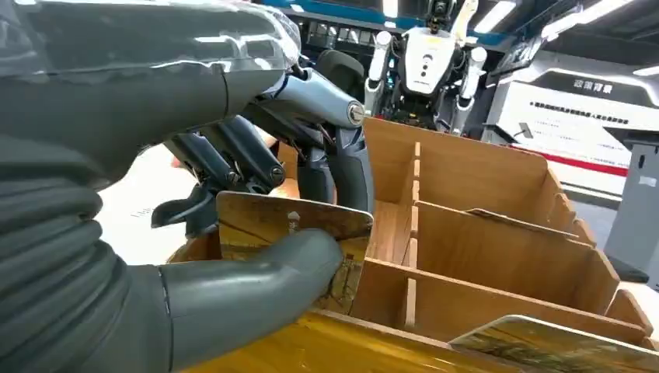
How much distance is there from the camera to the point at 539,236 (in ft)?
0.54

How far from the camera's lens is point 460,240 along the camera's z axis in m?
0.17

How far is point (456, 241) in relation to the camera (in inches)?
6.92

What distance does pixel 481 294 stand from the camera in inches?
5.39

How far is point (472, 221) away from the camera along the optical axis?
171mm

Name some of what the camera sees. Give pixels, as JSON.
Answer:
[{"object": "card", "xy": [291, 234]}]

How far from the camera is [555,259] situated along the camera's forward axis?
166 millimetres

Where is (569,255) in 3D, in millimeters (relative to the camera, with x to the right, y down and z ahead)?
(117, 33, 164)

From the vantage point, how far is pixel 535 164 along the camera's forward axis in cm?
22.2

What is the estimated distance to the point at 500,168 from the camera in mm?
228
